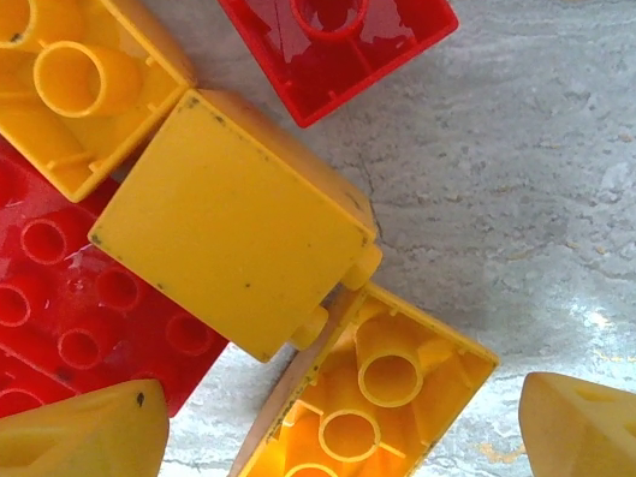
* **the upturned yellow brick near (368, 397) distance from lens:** 9.7 centimetres.
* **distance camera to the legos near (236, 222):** 7.8 centimetres.
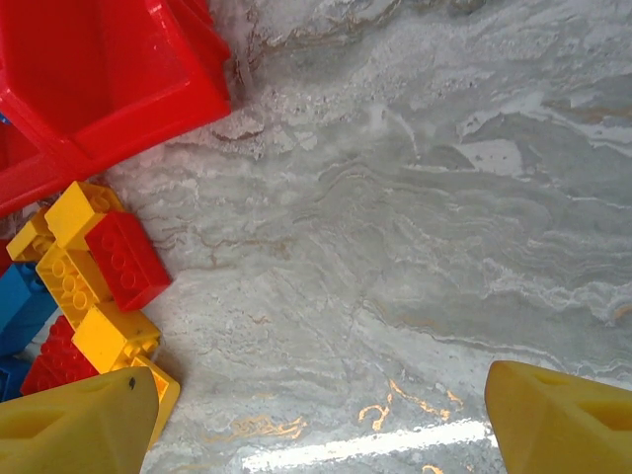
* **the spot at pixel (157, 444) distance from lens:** 26.7 centimetres.
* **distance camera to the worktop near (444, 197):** 21.6 centimetres.
